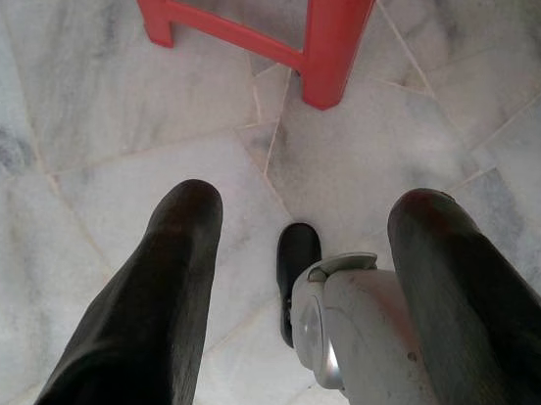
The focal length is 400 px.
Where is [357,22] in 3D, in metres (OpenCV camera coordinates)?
(0.095, -0.197, 0.425)

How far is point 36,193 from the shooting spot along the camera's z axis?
2.139 feet

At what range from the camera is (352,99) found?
655 millimetres

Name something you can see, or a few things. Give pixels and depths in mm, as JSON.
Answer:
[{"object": "stool leg", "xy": [339, 29], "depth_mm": 428}]

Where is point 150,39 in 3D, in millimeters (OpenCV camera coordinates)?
(-197, -268, 648)

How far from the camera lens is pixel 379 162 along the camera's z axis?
65.2cm

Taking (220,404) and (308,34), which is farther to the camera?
(220,404)

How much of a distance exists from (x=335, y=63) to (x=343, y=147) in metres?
0.176

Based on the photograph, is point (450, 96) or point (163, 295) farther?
point (450, 96)

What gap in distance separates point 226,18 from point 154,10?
14.8 centimetres

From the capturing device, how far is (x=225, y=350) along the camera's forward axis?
64.1 centimetres

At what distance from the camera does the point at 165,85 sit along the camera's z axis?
65.4 cm

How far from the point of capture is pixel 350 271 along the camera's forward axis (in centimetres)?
25.4

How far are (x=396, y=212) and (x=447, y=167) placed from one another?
0.612 m

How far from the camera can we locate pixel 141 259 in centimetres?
6.9

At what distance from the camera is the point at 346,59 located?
0.505 meters

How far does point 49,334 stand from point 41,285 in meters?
0.080

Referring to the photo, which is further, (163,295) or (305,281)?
(305,281)
